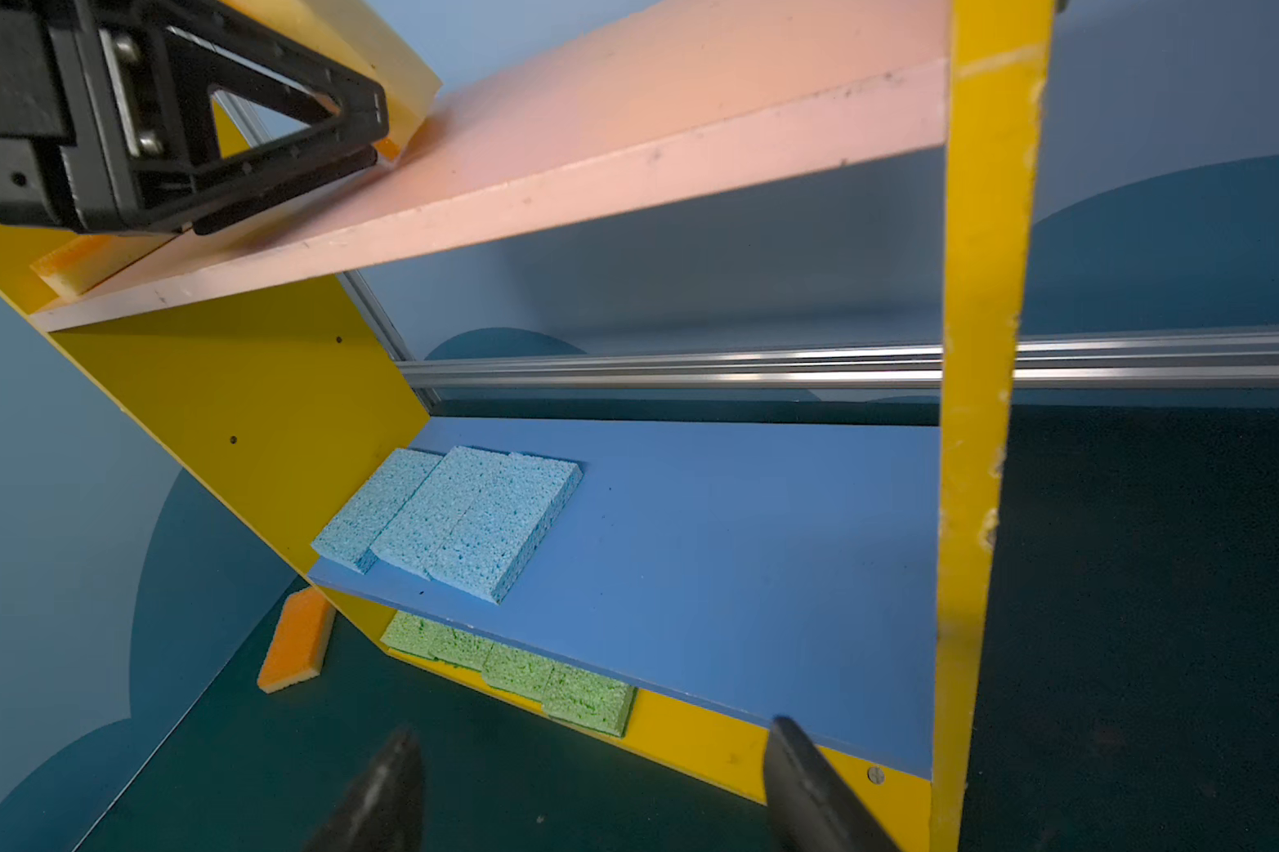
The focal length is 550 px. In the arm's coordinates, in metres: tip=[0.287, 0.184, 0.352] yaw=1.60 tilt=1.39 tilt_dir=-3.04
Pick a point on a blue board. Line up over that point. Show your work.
Blue board: at (732, 570)
Going straight down, the gripper lands: below the picture
Gap right in the picture ≈ 0.028 m
Gap up in the picture ≈ 0.180 m
Picture right, in the arm's axes = (cos(yaw), sin(yaw)) = (cos(1.60), sin(1.60)) = (-0.029, 1.000)
Picture up, in the arm's axes = (-sin(yaw), cos(yaw)) = (-1.000, -0.029)
Move = gap right * picture right + gap up * picture up = 0.028 * (-0.029, 1.000) + 0.180 * (-1.000, -0.029) = (-0.181, 0.023) m
Goal = tip + move = (0.287, 0.184) + (-0.181, 0.023) = (0.106, 0.207) m
Distance to move = sqrt((-0.181)^2 + 0.023^2) = 0.182 m
Lined up before moving (within 0.02 m)? 0.182 >= 0.02, so no
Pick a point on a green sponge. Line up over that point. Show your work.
Green sponge: at (585, 699)
Going straight down, the gripper lands: below the picture
Gap right in the picture ≈ -0.113 m
Gap up in the picture ≈ 0.187 m
Picture right, in the arm's axes = (cos(yaw), sin(yaw)) = (cos(1.60), sin(1.60)) = (-0.029, 1.000)
Picture up, in the arm's axes = (-sin(yaw), cos(yaw)) = (-1.000, -0.029)
Move = gap right * picture right + gap up * picture up = -0.113 * (-0.029, 1.000) + 0.187 * (-1.000, -0.029) = (-0.184, -0.118) m
Goal = tip + move = (0.287, 0.184) + (-0.184, -0.118) = (0.103, 0.066) m
Distance to move = sqrt((-0.184)^2 + (-0.118)^2) = 0.219 m
Lined up before moving (within 0.02 m)? 0.219 >= 0.02, so no
